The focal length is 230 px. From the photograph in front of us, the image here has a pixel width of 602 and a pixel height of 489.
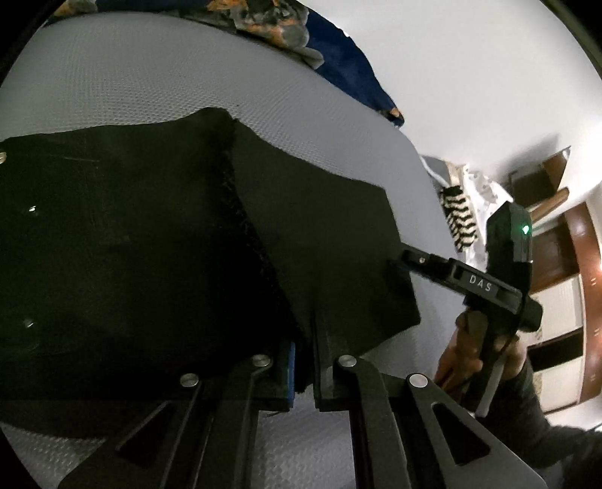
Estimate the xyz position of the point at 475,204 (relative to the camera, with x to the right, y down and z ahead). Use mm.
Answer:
(877, -247, 909)

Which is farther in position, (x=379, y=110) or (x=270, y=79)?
(x=379, y=110)

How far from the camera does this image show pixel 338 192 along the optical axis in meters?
0.27

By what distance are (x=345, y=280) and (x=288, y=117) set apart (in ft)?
0.73

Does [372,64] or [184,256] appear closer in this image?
[184,256]

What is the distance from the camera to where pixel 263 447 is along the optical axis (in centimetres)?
12.5

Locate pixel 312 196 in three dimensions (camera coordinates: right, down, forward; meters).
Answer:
(0.011, -0.058, 0.232)

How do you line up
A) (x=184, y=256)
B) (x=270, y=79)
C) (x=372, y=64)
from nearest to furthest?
(x=184, y=256) < (x=270, y=79) < (x=372, y=64)

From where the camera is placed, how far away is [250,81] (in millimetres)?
253

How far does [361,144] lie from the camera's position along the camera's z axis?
0.39 meters

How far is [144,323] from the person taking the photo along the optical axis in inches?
3.97

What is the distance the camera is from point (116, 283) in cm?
9.5

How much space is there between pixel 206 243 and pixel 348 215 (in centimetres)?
17.1

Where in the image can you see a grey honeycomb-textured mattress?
[132, 87]

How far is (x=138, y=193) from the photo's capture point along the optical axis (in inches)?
4.65

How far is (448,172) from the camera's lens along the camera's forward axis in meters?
0.85

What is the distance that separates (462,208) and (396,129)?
1.482 feet

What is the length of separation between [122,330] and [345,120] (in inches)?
17.79
